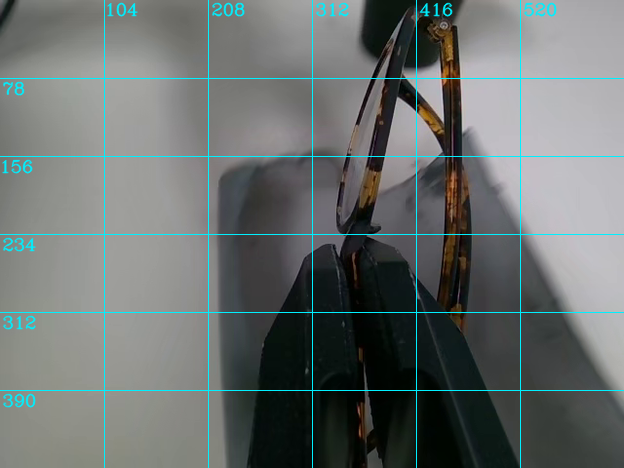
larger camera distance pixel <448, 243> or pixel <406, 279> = Pixel <448, 243>.
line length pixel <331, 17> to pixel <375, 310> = 275mm.
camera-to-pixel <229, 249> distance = 163mm.
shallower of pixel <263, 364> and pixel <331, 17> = Pixel <263, 364>.
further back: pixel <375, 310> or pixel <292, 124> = Pixel <292, 124>.
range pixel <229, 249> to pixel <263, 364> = 104mm.
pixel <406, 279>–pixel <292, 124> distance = 159mm.
